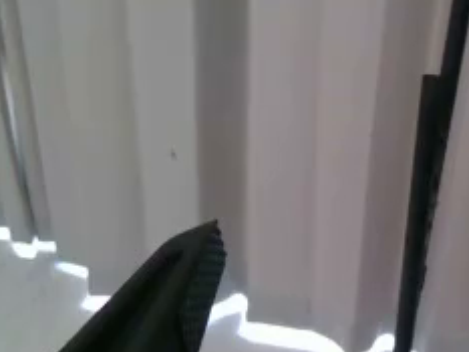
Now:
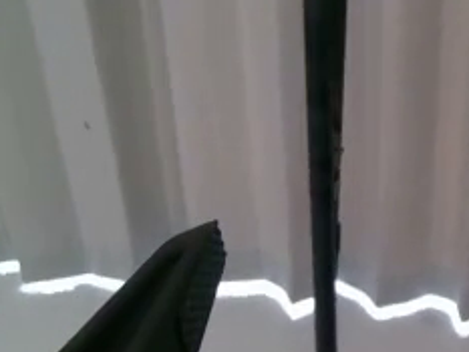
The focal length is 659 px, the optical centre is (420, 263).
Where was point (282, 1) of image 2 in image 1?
[396, 51]
